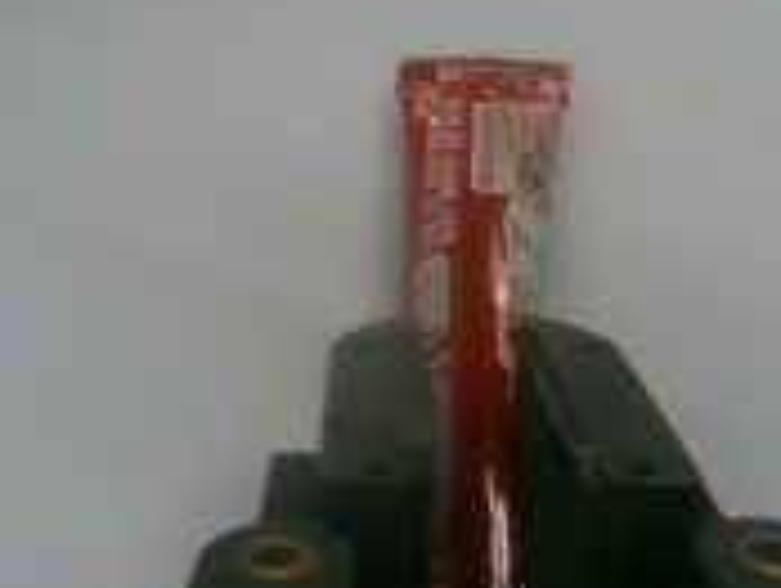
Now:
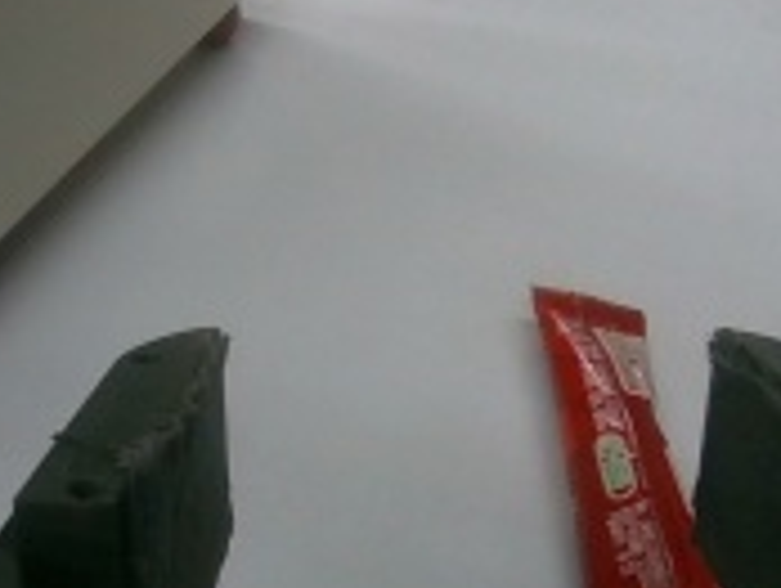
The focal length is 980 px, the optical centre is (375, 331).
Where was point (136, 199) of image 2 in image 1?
out of view
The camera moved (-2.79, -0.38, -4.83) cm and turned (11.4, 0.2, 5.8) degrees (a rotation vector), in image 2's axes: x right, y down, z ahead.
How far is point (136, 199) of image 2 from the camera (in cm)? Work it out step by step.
Same point in image 1: out of view, so can't triangulate
Estimated depth ~ 23.7 cm
